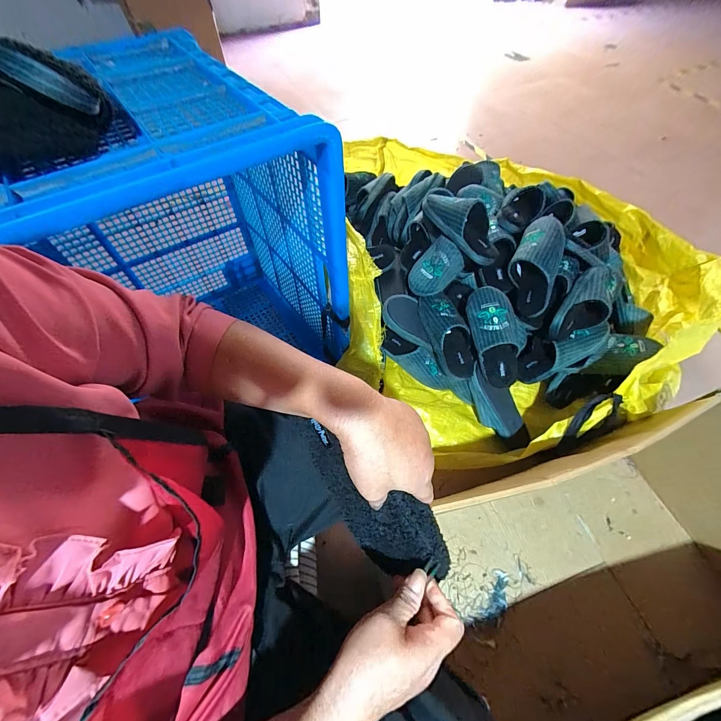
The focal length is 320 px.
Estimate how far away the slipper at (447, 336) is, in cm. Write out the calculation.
Edges: (433, 295), (467, 379)
Real size across the view ≈ 23.5 cm
Apparent size = √((467 - 433)² + (379 - 295)²) = 91 px
Distance from the camera = focal length · real size / apparent size = 320 · 23.5 / 91 = 82.6 cm
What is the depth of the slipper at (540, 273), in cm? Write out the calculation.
Edges: (551, 214), (521, 317)
Real size across the view ≈ 26.8 cm
Apparent size = √((551 - 521)² + (317 - 214)²) = 107 px
Distance from the camera = focal length · real size / apparent size = 320 · 26.8 / 107 = 80.1 cm
